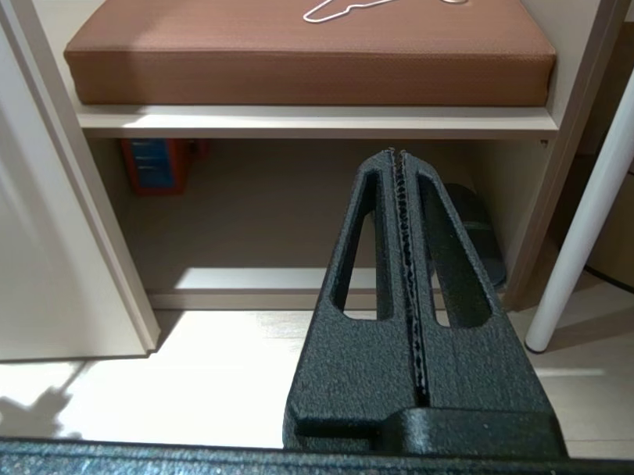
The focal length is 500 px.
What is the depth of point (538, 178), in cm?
76.7
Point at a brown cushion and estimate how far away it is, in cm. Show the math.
Position in the image: (199, 38)
Endpoints: (81, 28), (539, 30)
Size in the image = sqrt((539 - 81)^2 + (30 - 28)^2) = 458 px
Real size ≈ 65.8 cm
Distance from the camera = focal length * real size / size in the image = 500 * 65.8 / 458 = 71.8 cm
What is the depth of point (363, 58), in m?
0.681
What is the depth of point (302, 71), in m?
0.693
